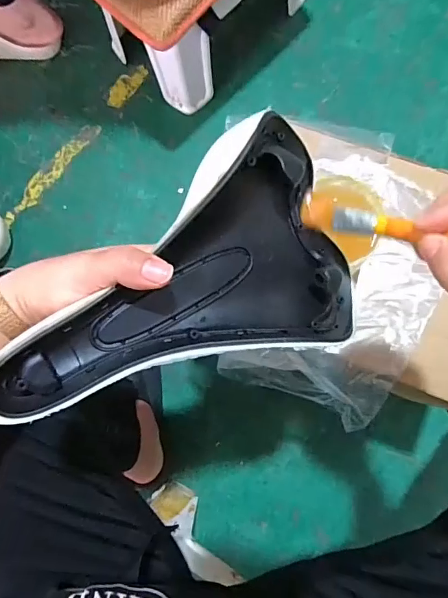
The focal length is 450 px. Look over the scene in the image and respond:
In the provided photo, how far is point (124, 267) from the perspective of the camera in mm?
252

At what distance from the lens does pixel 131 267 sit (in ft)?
0.824

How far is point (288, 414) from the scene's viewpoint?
724 millimetres

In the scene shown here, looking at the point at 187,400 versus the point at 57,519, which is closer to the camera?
the point at 57,519

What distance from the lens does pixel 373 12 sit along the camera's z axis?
0.813 meters

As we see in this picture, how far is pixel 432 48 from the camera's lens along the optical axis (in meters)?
0.791

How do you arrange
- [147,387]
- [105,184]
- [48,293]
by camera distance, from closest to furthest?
[48,293] < [147,387] < [105,184]

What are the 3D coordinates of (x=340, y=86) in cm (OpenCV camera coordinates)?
(20.5, -37.5, 80.7)

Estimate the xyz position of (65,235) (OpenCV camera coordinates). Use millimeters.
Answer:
(-281, -112, 788)

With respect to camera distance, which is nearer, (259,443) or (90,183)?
(259,443)

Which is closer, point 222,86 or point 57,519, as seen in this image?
point 57,519

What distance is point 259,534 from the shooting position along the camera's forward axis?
27.53 inches

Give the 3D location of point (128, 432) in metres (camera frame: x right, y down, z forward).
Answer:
(-0.127, 0.177, 0.580)

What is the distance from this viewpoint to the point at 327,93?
81.0cm

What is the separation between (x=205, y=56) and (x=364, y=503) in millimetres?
747

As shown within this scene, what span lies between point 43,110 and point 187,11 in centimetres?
38.4

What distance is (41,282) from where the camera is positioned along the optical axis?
0.902ft

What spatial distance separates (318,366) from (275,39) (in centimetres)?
62.3

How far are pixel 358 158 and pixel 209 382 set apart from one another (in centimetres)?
40.6

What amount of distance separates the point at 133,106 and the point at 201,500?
70.4 cm

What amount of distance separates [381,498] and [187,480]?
308mm

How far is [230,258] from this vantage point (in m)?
0.309

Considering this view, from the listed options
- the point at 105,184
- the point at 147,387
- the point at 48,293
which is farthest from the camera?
the point at 105,184
